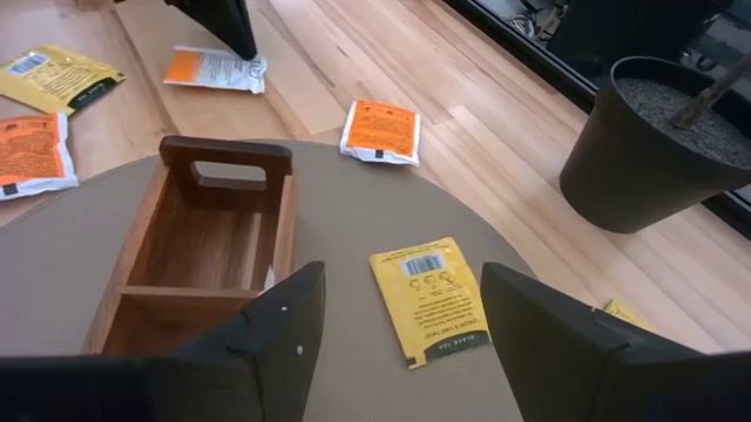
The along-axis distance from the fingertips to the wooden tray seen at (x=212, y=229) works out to 12.4 centimetres.
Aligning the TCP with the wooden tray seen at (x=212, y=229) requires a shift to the left.
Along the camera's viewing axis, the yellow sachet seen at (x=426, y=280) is 24.5 centimetres out.
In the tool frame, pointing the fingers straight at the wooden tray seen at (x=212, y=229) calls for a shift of 11.1 centimetres left and 3.7 centimetres down.
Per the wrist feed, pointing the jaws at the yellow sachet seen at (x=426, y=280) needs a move down.
